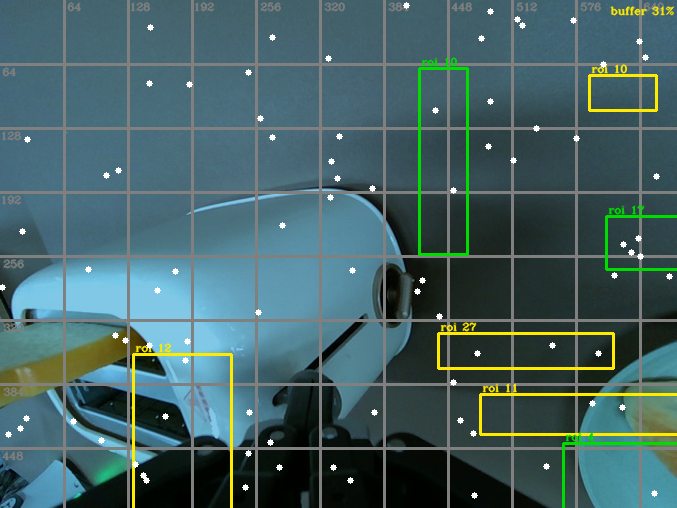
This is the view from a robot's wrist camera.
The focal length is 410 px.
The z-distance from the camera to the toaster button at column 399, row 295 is 249 mm.
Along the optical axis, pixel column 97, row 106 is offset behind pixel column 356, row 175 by 124 mm.
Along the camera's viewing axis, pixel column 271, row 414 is 170 mm out.
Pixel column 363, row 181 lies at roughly 284 mm from the camera.
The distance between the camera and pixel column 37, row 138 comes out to 490 mm.
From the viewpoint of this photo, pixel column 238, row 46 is 298 mm away.
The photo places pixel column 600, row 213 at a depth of 218 mm.
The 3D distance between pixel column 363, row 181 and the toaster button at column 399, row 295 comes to 86 mm.
